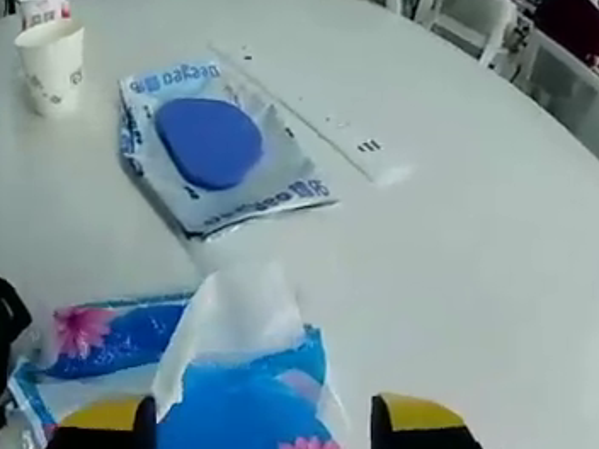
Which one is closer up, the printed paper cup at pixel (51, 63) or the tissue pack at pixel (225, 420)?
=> The tissue pack, it seems.
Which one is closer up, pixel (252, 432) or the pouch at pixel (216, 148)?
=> Pixel (252, 432), it seems.
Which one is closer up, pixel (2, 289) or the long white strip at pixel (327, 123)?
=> Pixel (2, 289), it seems.
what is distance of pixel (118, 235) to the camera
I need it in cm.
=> Estimated at 21.4 cm.
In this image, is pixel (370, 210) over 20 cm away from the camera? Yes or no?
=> yes
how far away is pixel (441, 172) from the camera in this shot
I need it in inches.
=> Looks like 13.4 in.
